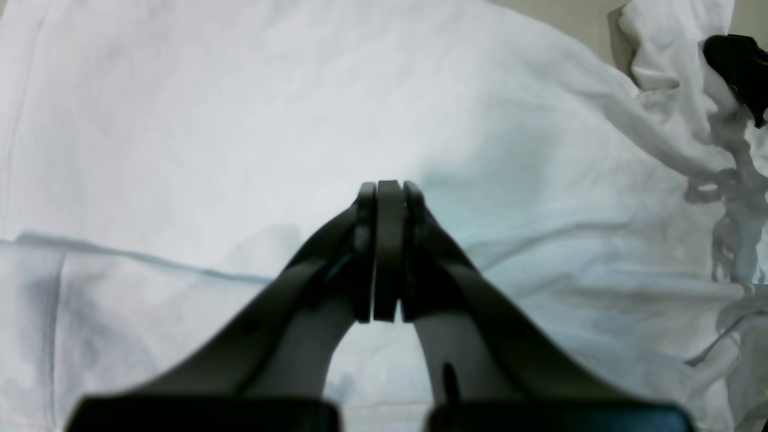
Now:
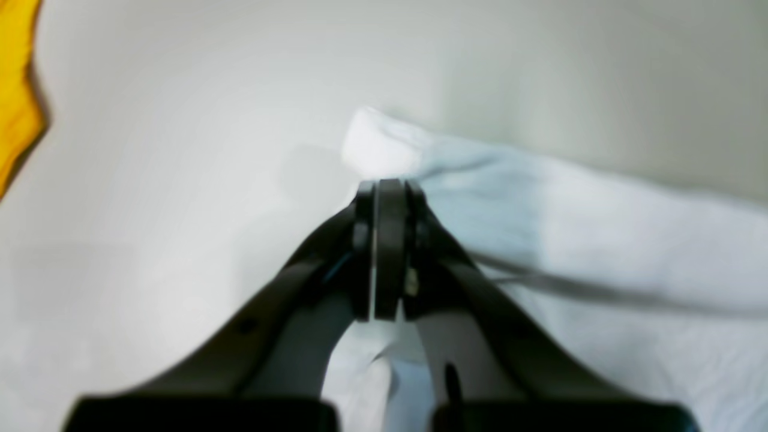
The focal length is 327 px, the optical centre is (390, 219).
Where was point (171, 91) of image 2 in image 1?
out of view
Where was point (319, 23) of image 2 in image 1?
out of view
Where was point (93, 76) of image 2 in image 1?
out of view
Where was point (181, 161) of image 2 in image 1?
out of view
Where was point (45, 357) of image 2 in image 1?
out of view
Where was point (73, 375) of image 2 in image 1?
out of view
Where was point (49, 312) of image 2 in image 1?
out of view
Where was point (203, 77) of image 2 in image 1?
out of view
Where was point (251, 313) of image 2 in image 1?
on the gripper
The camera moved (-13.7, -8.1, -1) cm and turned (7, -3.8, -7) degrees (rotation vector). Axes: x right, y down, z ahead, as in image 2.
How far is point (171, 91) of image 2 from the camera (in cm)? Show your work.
Match in image 1: out of view, so can't triangulate
Depth by eye ≈ 16.7 cm
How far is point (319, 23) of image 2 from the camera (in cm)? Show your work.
Match in image 1: out of view, so can't triangulate
Depth by eye ≈ 18.5 cm
